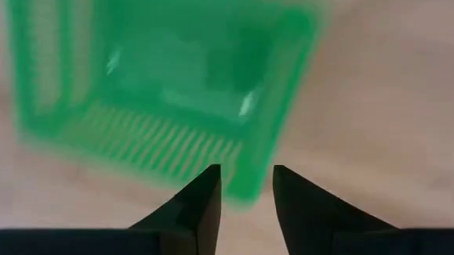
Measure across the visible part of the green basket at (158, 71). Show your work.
Actual size ≈ 22.8 cm
Edge pixels: (9, 32), (288, 107)
Apparent size = √((288 - 9)² + (107 - 32)²) = 289 px
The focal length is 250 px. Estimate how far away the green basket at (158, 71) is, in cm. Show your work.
Depth = focal length × actual size / apparent size = 250 × 22.8 / 289 = 19.7 cm
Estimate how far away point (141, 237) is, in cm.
3.5
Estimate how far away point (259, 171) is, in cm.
21.1
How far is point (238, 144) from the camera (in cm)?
20.6
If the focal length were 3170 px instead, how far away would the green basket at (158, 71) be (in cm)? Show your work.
Depth = focal length × actual size / apparent size = 3170 × 22.8 / 289 = 250.1 cm
